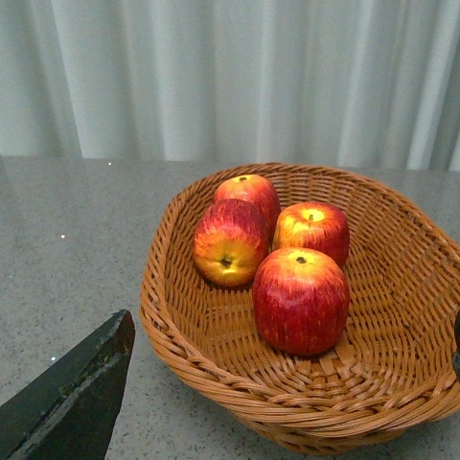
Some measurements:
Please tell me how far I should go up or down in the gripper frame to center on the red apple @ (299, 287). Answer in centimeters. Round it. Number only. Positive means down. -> 8
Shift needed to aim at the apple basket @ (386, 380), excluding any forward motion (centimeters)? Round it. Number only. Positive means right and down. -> (8, 14)
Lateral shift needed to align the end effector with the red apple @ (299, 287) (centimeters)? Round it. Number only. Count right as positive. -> 2
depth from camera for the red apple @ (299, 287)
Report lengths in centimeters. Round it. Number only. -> 25
